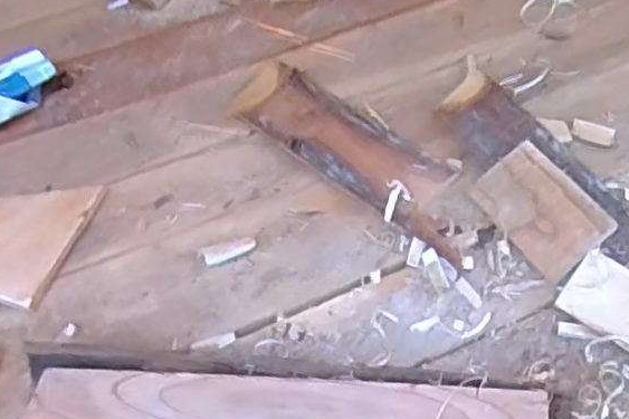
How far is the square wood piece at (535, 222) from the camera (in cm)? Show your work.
Endpoints: (493, 165), (585, 257)
Actual span ≈ 11.6 cm
Apparent span = sqrt((585 - 493)^2 + (257 - 165)^2) = 130 px
Focal length ≈ 740 px
Distance = focal length * actual span / apparent span = 740 * 11.6 / 130 = 66.0 cm
